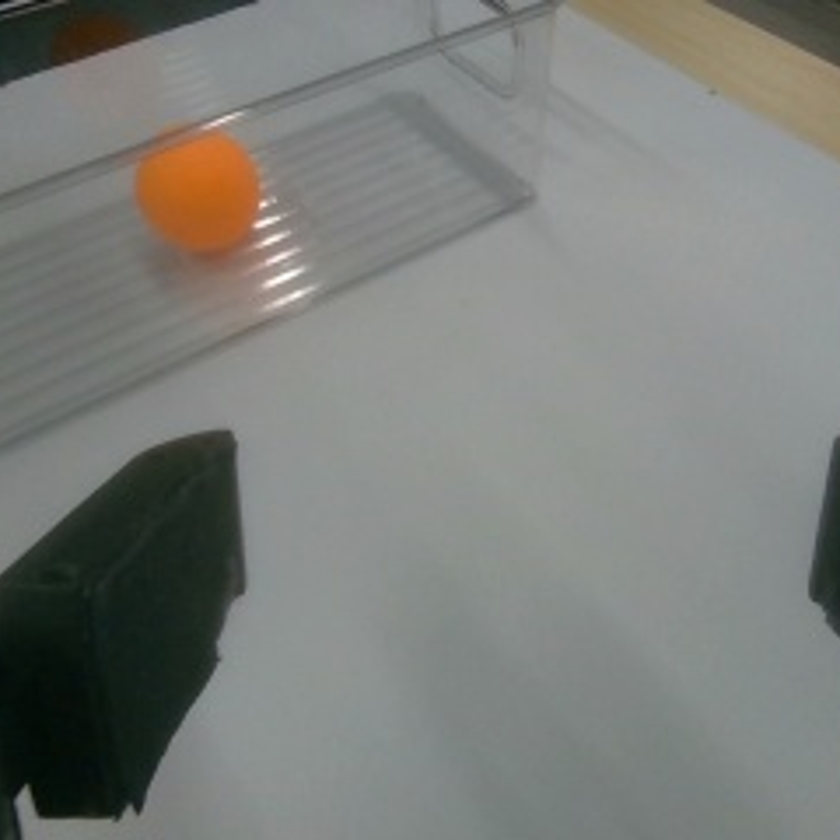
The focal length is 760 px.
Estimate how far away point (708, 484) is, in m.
0.210
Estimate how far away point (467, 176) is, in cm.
29.1
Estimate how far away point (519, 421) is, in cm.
22.4
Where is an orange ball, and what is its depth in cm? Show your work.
Position in the image: (197, 190)
Opposite edges: (143, 216), (256, 179)
Size in the image = sqrt((256 - 143)^2 + (216 - 179)^2) = 119 px
Real size ≈ 3.8 cm
Distance from the camera = focal length * real size / size in the image = 760 * 3.8 / 119 = 24.3 cm
